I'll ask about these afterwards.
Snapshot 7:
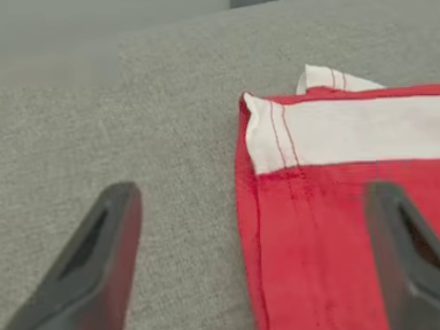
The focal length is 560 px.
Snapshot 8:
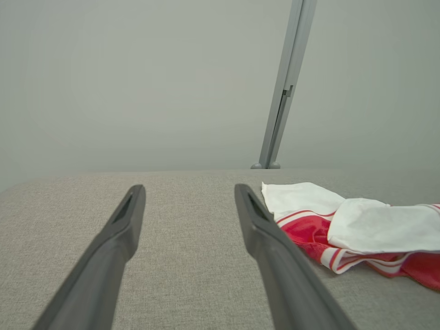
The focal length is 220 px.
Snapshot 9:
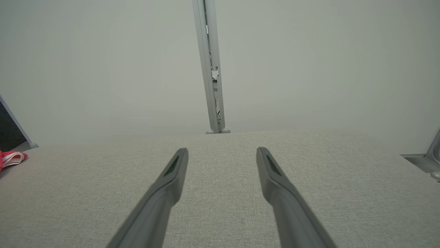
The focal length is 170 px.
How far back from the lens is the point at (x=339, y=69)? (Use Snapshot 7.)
27.0 cm
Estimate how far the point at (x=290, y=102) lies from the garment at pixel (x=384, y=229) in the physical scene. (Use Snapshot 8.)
55.8 cm
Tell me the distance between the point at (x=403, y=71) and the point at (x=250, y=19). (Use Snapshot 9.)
59.3 cm
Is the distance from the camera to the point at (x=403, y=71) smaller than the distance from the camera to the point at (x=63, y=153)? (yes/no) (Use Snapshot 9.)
no
